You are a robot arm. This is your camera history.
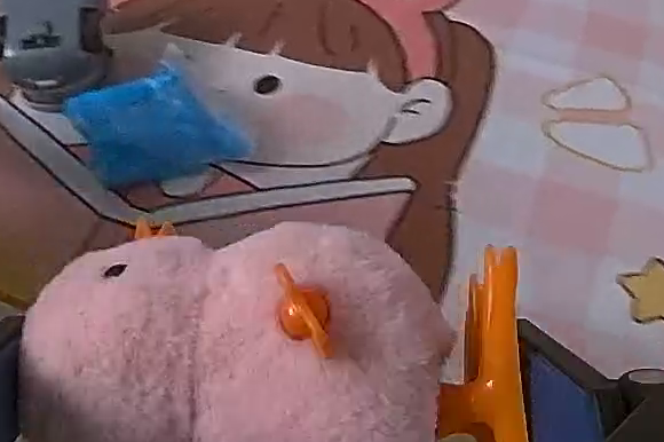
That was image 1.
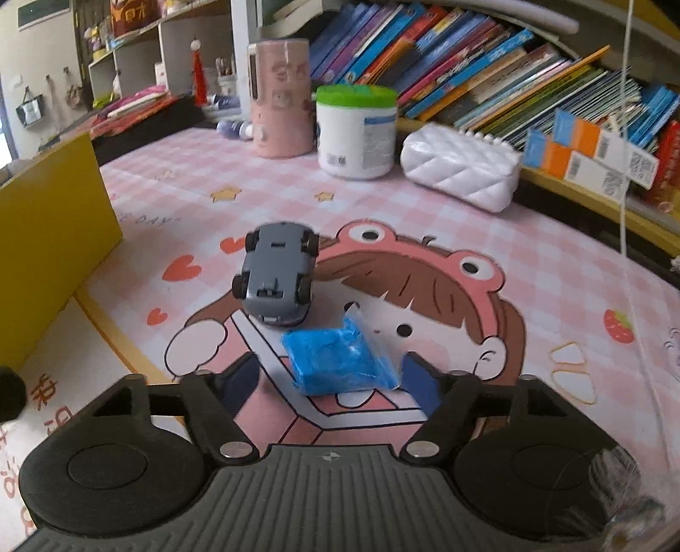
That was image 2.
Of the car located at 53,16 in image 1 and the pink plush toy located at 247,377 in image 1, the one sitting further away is the car.
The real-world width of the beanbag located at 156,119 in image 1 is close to 4.6 centimetres.
